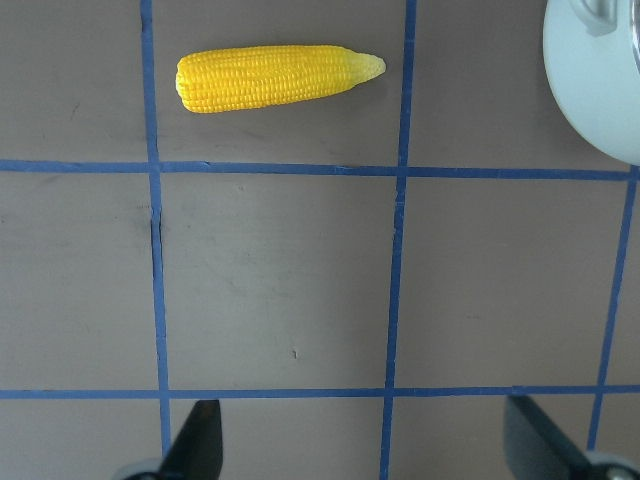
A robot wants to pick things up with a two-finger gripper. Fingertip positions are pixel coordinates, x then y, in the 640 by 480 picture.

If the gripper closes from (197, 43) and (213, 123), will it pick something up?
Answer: No

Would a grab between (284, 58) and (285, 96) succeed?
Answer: No

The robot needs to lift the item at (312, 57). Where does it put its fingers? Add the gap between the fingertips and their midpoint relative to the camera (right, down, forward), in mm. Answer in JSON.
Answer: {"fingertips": [[280, 37], [289, 116]], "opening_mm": 69, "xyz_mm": [-36, -147, 420]}

